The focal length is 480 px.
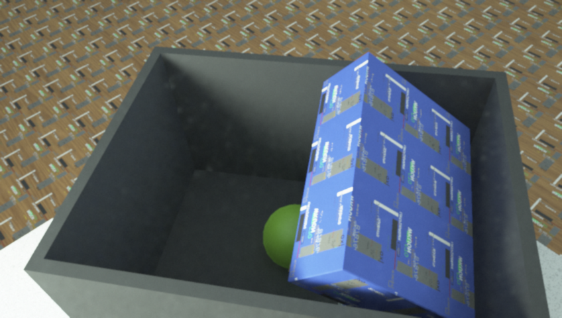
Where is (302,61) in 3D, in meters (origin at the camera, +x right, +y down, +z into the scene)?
(0.024, -0.111, 0.539)

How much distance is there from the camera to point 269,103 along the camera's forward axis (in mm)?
593

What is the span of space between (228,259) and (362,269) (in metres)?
0.303

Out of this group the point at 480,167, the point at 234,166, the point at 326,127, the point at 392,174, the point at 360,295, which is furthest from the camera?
the point at 234,166

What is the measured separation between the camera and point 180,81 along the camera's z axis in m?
0.594

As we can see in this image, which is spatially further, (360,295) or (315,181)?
(315,181)

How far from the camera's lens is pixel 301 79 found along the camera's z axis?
1.817 feet

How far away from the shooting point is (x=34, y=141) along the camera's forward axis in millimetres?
1999

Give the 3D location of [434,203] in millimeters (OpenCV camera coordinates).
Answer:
(141, 41, 436)

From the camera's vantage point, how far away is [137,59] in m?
2.332

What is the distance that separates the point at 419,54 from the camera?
224.2cm

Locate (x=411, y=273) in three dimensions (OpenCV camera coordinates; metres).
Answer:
(0.105, 0.093, 0.385)

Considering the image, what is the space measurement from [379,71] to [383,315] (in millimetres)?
227

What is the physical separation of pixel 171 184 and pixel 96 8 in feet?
7.797

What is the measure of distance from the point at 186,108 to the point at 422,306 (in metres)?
0.390

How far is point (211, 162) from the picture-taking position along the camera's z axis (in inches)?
27.86

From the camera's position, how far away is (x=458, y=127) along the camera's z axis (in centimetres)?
50.9

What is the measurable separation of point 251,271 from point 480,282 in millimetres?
274

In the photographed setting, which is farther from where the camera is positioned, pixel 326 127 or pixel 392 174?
pixel 326 127

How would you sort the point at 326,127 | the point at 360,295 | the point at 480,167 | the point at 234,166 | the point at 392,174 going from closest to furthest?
1. the point at 360,295
2. the point at 392,174
3. the point at 326,127
4. the point at 480,167
5. the point at 234,166

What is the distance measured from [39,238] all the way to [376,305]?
49.5 cm

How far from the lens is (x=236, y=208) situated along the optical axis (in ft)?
2.219
